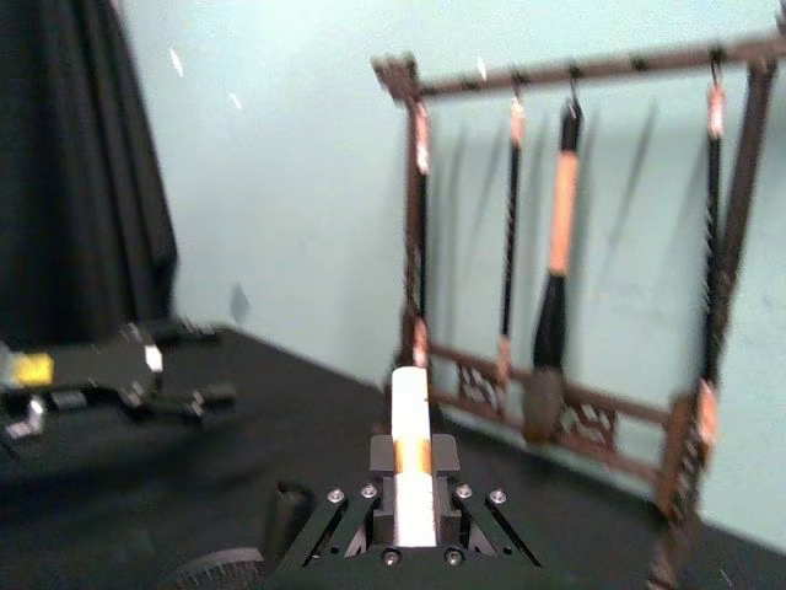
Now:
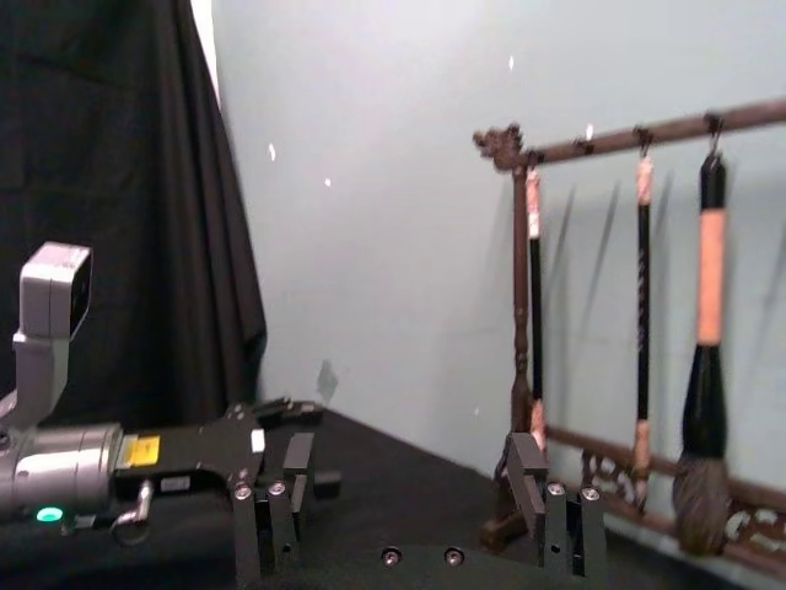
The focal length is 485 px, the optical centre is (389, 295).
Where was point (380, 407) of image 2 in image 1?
[289, 329]
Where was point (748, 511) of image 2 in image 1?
[575, 408]
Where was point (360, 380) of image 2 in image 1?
[270, 303]
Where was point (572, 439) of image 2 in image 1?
[451, 355]
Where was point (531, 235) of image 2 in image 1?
[419, 168]
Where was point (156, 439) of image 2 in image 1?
[45, 356]
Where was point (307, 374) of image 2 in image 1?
[220, 297]
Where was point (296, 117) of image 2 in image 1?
[200, 24]
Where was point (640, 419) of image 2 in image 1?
[503, 337]
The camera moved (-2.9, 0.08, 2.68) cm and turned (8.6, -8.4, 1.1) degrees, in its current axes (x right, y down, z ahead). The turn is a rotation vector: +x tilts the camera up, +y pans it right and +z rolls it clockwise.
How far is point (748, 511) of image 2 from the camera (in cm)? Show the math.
In image 1: (575, 408)
Lens distortion: small
Without the rotation = (575, 408) rotated by (-8.6, 8.4, -1.1) degrees = (678, 495)
Parallax in x = 678 - 748 = -70 px
Pixels from centre = 678 - 389 = 289 px
Depth = (focal length * move right - pixels from centre * move ahead) / parallax = (485 * (-2.9) - 289 * 2.68) / (-70) = (-1406.5 - 774.52) / (-70) = -2181.02 / (-70) = 31.2 cm
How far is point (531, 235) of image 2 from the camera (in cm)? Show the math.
In image 1: (419, 168)
Lens distortion: small
Without the rotation = (419, 168) rotated by (-8.6, 8.4, -1.1) degrees = (488, 241)
Parallax in x = 488 - 531 = -43 px
Pixels from centre = 488 - 389 = 99 px
Depth = (focal length * move right - pixels from centre * move ahead) / parallax = (485 * (-2.9) - 99 * 2.68) / (-43) = (-1406.5 - 265.32) / (-43) = -1671.82 / (-43) = 38.9 cm
